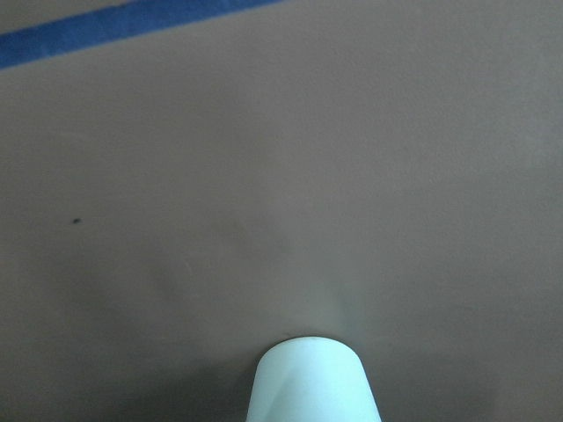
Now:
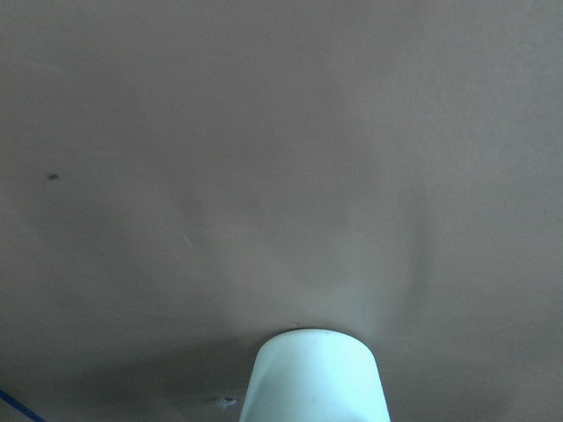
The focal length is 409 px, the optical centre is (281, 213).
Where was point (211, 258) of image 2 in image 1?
[207, 278]
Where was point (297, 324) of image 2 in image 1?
[288, 335]
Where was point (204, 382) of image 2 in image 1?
[213, 407]
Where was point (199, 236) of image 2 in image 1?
[195, 259]
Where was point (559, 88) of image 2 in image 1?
[445, 111]
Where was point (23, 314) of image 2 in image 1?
[49, 352]
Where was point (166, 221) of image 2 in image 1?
[168, 249]
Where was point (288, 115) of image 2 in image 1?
[252, 152]
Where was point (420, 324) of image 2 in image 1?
[394, 322]
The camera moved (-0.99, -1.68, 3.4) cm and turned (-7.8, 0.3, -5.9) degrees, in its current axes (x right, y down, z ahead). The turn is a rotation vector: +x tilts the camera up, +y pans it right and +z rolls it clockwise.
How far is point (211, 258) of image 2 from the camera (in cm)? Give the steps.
Match in image 1: (207, 278)
Lens distortion: small
Corrected for the turn = (207, 278) rotated by (7.8, -0.3, 5.9) degrees = (202, 214)
Parallax in y = 214 - 258 = -44 px
Pixels from centre = 214 - 213 = 1 px
Depth = (focal length * move down - pixels from centre * move ahead) / parallax = (409 * (-1.68) - 1 * 3.4) / (-44) = (-687.12 - 3.4) / (-44) = -690.52 / (-44) = 15.7 cm
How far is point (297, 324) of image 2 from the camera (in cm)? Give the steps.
Match in image 1: (288, 335)
Lens distortion: small
Corrected for the turn = (288, 335) rotated by (7.8, -0.3, 5.9) degrees = (276, 276)
Parallax in y = 276 - 324 = -48 px
Pixels from centre = 276 - 213 = 63 px
Depth = (focal length * move down - pixels from centre * move ahead) / parallax = (409 * (-1.68) - 63 * 3.4) / (-48) = (-687.12 - 214.2) / (-48) = -901.32 / (-48) = 18.8 cm
